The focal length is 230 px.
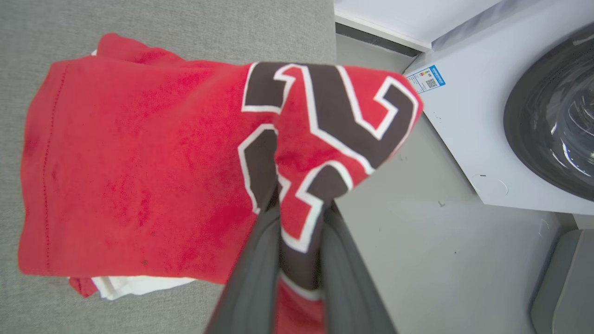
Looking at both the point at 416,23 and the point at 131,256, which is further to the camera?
the point at 416,23

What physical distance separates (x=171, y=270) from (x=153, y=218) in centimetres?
3.5

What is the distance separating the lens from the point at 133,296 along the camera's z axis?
0.16 metres

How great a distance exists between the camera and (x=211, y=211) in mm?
140

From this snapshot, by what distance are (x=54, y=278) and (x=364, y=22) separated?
0.76 m

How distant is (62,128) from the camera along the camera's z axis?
0.409 feet

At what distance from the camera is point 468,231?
2.648 feet

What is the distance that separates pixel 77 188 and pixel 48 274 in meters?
0.06

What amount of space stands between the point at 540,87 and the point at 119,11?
2.385ft

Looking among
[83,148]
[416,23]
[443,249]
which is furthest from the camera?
[443,249]

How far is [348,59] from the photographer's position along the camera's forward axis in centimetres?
67.2

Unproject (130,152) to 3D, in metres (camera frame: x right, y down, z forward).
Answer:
(-0.098, -0.007, 0.133)

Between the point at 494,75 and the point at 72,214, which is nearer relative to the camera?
the point at 72,214

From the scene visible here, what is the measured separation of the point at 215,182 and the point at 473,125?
79.1cm

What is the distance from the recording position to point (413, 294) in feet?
2.24

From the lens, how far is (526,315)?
0.87 metres

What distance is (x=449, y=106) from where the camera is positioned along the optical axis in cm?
67.5

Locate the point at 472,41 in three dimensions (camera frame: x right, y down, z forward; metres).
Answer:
(0.437, -0.301, 0.537)

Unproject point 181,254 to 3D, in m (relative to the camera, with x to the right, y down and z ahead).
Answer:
(-0.071, 0.057, 0.140)

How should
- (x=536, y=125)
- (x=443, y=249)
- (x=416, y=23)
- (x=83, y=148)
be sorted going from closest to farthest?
(x=83, y=148), (x=536, y=125), (x=416, y=23), (x=443, y=249)

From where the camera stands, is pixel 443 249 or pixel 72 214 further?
pixel 443 249

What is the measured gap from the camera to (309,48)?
0.755 ft

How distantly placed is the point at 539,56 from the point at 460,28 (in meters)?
0.22
